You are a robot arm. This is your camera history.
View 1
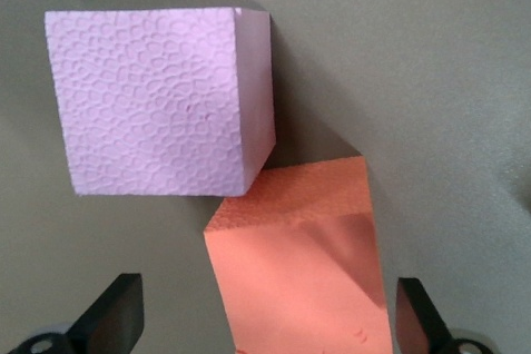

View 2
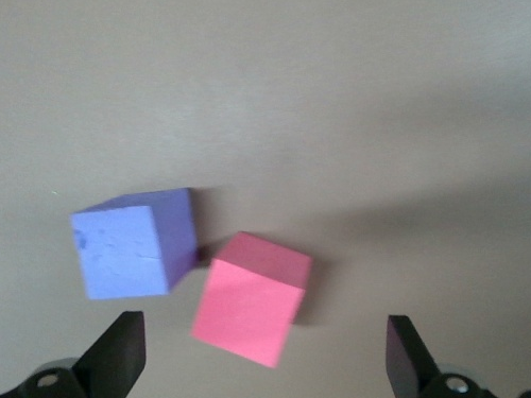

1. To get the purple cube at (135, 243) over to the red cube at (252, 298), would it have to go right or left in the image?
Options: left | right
right
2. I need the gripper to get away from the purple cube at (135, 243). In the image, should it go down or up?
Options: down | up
down
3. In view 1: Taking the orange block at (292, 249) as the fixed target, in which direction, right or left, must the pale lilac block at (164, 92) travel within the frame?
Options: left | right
right
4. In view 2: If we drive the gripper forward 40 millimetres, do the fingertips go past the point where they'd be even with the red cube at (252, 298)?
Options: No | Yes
No
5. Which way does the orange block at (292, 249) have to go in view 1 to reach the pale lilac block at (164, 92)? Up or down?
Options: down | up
up
